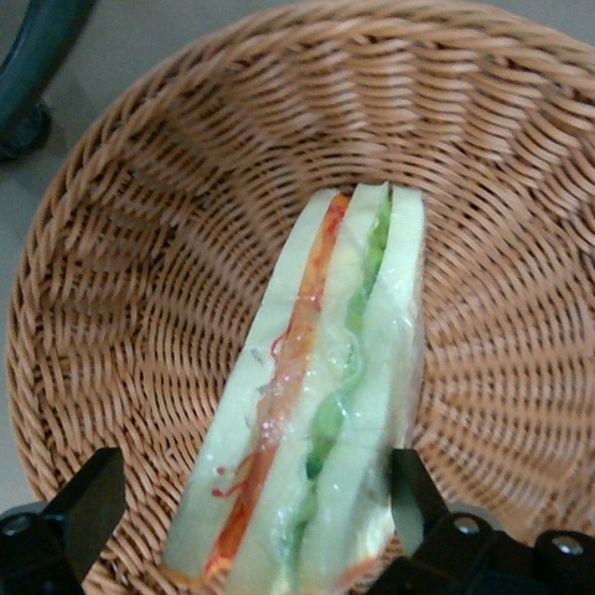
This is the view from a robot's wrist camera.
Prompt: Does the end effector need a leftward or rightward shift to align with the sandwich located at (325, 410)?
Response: Right

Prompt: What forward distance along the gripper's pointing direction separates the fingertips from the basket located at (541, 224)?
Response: Roughly 5.1 centimeters

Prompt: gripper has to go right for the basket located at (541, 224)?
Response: Yep

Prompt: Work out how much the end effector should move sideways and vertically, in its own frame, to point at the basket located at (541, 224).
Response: Right: 11.5 centimeters, up: 7.8 centimeters

